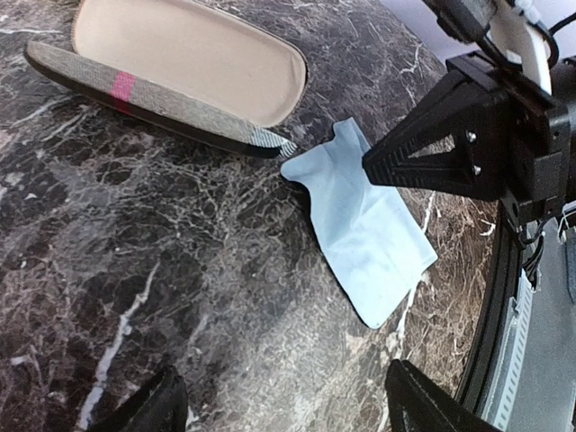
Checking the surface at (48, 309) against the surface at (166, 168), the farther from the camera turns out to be the surface at (166, 168).
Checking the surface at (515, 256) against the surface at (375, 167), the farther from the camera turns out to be the surface at (515, 256).
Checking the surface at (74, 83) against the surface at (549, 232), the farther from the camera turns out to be the surface at (549, 232).
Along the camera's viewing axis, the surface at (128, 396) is 11.5 cm out.
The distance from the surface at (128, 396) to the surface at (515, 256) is 44.7 cm.
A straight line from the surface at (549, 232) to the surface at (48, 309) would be 72.9 cm long.
